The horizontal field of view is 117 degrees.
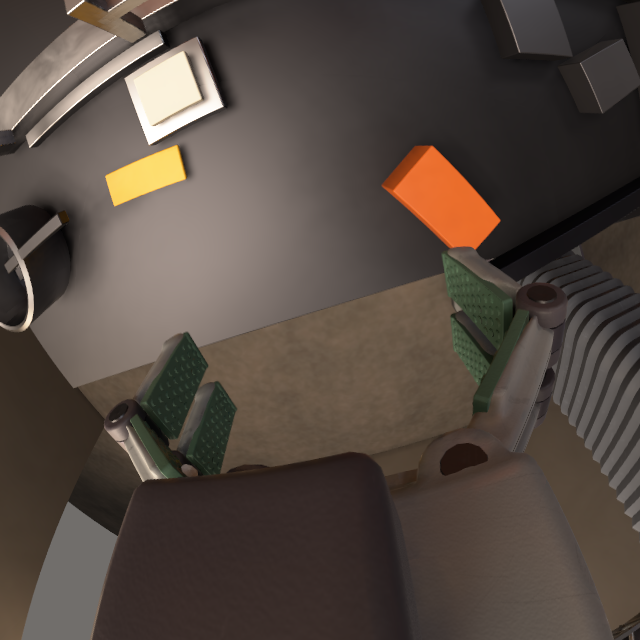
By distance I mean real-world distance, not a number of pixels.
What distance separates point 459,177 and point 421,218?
0.058m

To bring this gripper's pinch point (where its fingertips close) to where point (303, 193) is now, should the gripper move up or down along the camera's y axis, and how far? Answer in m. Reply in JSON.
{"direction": "up", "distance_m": 0.142}

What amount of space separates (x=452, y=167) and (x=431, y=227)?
2.57 inches

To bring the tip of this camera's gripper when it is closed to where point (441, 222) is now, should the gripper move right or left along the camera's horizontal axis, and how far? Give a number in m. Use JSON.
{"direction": "right", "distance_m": 0.116}

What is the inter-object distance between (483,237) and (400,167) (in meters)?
0.112

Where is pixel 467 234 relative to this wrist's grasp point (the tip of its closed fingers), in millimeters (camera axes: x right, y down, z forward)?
(148, -96, 151)

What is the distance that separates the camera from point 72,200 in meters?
0.288

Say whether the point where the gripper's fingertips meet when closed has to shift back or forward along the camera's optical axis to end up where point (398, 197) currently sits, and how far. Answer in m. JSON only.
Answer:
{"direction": "forward", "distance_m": 0.141}

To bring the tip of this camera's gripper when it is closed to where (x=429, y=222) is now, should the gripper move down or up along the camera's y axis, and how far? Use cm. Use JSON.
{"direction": "up", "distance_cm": 10.4}

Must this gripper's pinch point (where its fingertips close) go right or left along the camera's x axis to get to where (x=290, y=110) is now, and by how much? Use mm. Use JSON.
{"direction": "left", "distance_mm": 32}

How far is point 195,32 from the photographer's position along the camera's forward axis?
208 millimetres

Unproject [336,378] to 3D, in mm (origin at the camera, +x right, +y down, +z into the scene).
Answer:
(79, 282, 1487)

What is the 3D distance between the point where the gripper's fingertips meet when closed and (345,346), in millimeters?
1267

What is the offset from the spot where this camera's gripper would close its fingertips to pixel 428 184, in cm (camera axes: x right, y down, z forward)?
(9.9, -13.6, 12.6)

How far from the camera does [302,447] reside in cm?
176.2

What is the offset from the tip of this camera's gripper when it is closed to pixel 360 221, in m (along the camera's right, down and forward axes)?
(0.042, -0.117, 0.192)

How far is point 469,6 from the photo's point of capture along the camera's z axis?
192 millimetres

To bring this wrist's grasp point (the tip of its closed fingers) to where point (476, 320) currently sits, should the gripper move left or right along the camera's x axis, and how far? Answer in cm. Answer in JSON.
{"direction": "right", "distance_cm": 5.2}

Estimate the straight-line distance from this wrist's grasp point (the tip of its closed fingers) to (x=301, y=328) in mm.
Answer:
1204

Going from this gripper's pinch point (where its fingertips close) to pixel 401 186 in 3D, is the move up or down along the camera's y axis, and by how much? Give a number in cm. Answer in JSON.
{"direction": "up", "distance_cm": 13.2}
